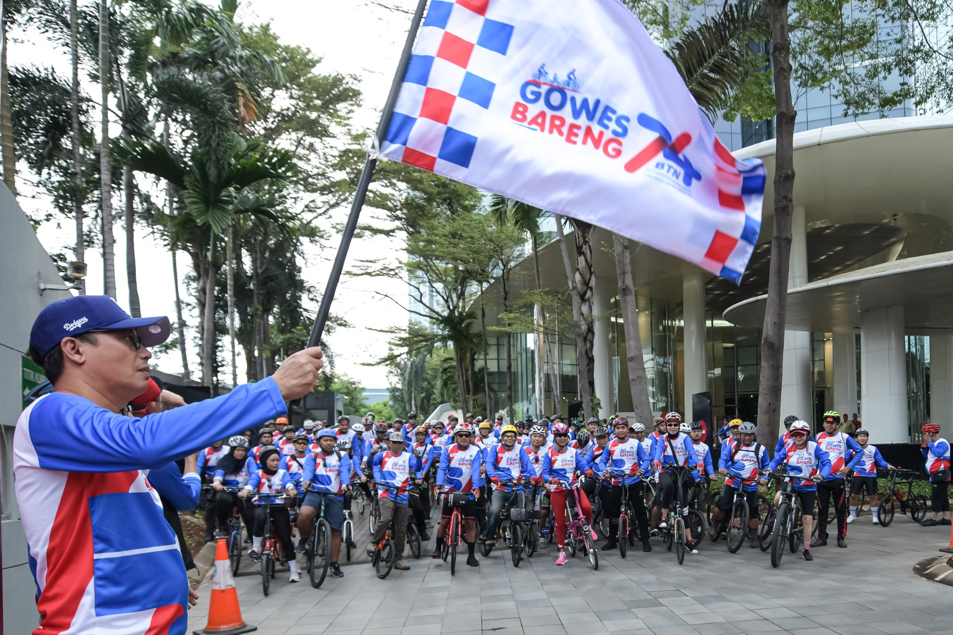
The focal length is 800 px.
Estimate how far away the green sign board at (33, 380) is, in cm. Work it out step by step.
Edge pixels: (23, 354), (24, 407)
Physical size ≈ 36.2 cm
Size in pixels = sqrt((24 - 23)^2 + (407 - 354)^2) = 53 px
Distance = focal length * physical size / size in pixels = 800 * 36.2 / 53 = 546.4 cm
